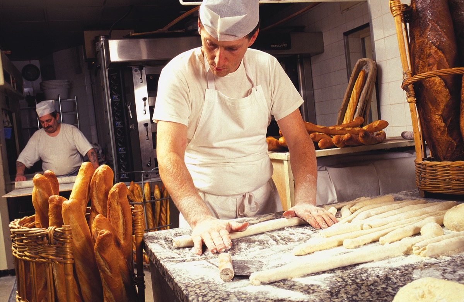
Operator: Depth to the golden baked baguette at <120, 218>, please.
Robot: Around 183.3 centimeters.
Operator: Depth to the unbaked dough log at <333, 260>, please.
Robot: Around 156.9 centimeters.
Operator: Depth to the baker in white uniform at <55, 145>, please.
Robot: Around 498.1 centimeters.
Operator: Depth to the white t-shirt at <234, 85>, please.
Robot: Around 220.2 centimeters.
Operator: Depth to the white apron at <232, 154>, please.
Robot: Around 221.8 centimeters.
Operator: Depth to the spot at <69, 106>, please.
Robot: Around 692.9 centimeters.
